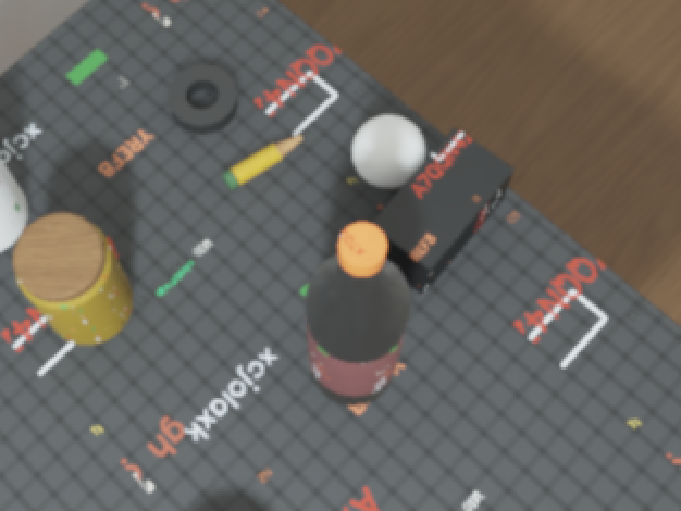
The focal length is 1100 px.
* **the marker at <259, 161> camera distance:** 1.020 metres.
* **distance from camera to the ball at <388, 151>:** 0.973 metres.
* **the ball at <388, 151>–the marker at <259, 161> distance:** 0.126 metres.
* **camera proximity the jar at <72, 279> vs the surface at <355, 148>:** The jar at <72, 279>.
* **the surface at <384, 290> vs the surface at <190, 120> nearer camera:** The surface at <384, 290>.
